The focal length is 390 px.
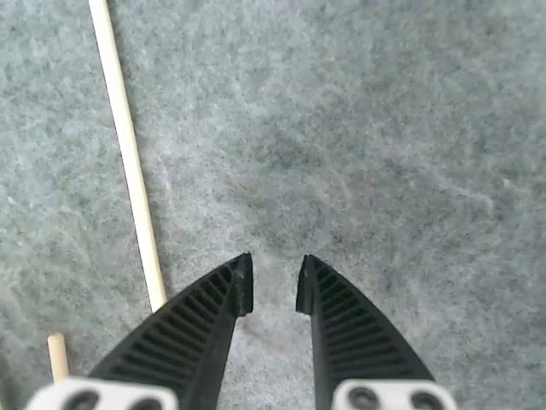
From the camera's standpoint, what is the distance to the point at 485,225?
12.3 cm

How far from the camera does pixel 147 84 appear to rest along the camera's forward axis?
0.142 meters

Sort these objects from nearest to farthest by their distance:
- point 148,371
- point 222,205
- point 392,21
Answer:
1. point 148,371
2. point 392,21
3. point 222,205

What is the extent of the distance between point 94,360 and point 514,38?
0.192 meters

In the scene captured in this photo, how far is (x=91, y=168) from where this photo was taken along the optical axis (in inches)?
5.95

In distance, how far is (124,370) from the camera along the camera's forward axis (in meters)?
0.081

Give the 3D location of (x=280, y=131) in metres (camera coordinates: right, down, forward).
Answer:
(0.004, -0.024, 0.134)

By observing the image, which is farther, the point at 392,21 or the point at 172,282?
the point at 172,282

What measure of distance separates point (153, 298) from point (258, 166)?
67mm

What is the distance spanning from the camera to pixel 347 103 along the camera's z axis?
12.8cm

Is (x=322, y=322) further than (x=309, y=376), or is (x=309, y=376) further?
(x=309, y=376)

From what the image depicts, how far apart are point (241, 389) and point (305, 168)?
89mm

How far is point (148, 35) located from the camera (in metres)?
0.140

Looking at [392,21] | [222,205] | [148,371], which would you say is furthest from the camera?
[222,205]

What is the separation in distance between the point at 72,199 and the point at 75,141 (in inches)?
0.90

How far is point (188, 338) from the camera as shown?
0.090 meters

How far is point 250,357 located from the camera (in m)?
0.148

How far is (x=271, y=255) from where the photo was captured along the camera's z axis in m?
0.141

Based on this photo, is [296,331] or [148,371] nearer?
[148,371]

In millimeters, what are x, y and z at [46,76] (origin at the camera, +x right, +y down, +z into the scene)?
(-85, -48, 149)

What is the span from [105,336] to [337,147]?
0.120 meters

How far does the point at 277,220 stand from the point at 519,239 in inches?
3.04

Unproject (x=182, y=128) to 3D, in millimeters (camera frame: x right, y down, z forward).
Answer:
(-32, -26, 141)
